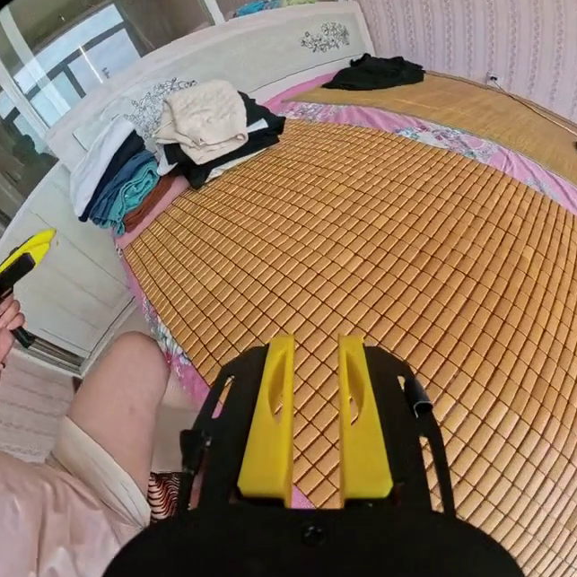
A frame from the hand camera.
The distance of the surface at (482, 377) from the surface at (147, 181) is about 31in.
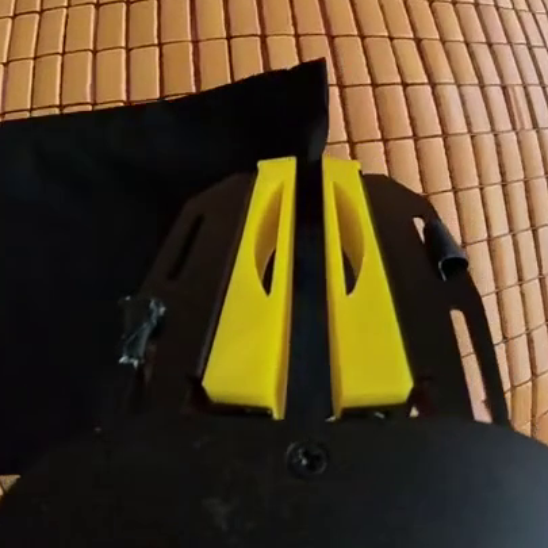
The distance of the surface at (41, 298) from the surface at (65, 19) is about 6in.
